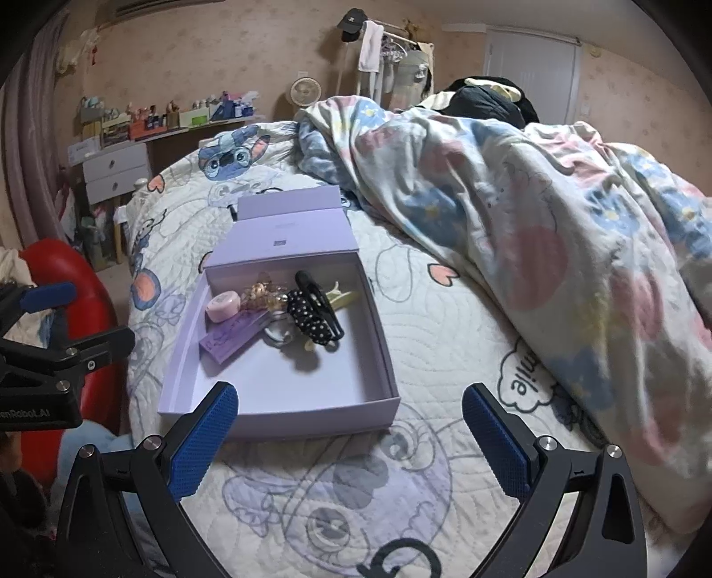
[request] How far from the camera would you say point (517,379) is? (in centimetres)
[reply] It's 29.9 cm away.
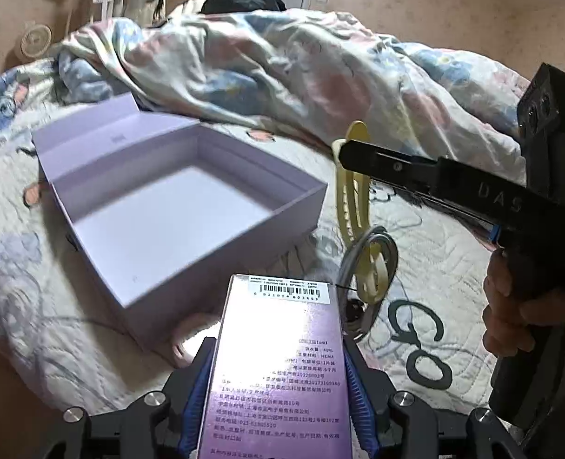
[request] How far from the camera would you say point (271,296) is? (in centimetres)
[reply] It's 11.8 cm away.
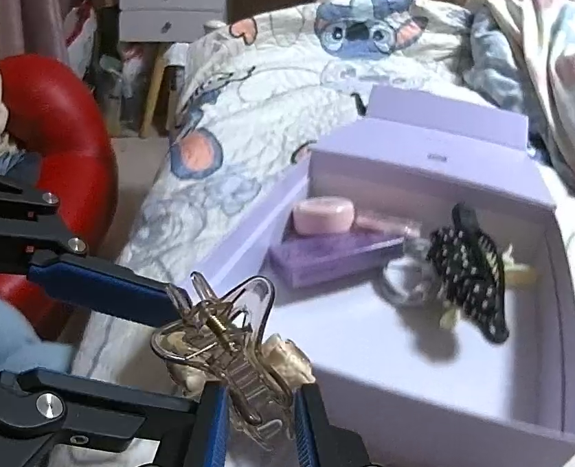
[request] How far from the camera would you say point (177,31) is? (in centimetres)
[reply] It's 142.5 cm away.
